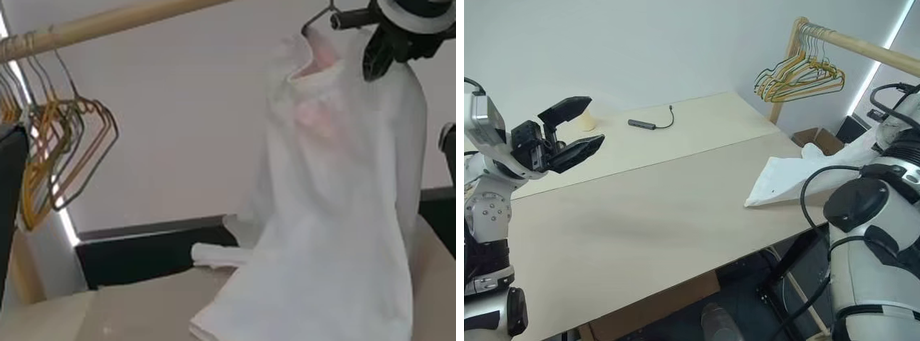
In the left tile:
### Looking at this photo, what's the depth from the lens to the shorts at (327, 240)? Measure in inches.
Somewhere near 25.2 in.

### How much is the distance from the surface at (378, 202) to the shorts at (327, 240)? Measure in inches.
It comes to 2.8 in.

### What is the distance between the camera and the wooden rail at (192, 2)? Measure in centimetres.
Close to 74.0 cm.

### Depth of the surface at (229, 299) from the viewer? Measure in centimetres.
About 65.1 cm.

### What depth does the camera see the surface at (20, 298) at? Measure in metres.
About 0.813 m.

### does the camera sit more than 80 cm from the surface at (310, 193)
no

